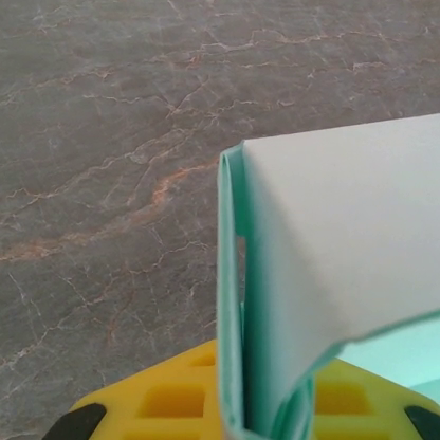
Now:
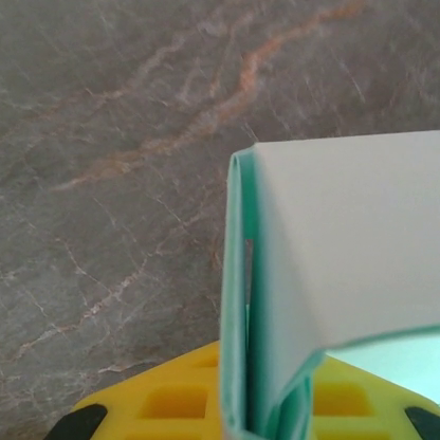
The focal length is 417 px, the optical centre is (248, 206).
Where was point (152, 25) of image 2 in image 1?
[88, 150]
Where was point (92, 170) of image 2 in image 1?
[13, 252]
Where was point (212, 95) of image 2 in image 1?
[128, 204]
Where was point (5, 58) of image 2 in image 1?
out of view
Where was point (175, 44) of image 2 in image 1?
[104, 165]
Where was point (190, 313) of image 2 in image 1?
[79, 386]
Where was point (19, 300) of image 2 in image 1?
out of view
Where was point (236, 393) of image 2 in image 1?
on the gripper
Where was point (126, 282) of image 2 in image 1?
[22, 353]
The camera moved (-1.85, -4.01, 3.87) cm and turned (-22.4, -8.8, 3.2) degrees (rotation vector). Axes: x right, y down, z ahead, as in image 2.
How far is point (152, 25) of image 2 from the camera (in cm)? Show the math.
Same point in image 1: (88, 150)
Lens distortion: small
Without the rotation = (88, 150) rotated by (22.4, 8.8, -3.2) degrees = (134, -19)
Parallax in y = -19 − 25 = -44 px
Pixels from centre = -19 − 206 = -225 px
Depth = (focal length × move down − pixels from centre × move ahead) / parallax = (417 × (-4.01) − (-225) × 3.87) / (-44) = (-1672.17 − (-870.75)) / (-44) = -801.42 / (-44) = 18.2 cm
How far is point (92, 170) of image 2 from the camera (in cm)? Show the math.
Same point in image 1: (13, 252)
Lens distortion: small
Without the rotation = (13, 252) rotated by (22.4, 8.8, -3.2) degrees = (85, 99)
Parallax in y = 99 − 170 = -71 px
Pixels from centre = 99 − 206 = -107 px
Depth = (focal length × move down − pixels from centre × move ahead) / parallax = (417 × (-4.01) − (-107) × 3.87) / (-71) = (-1672.17 − (-414.09)) / (-71) = -1258.08 / (-71) = 17.7 cm
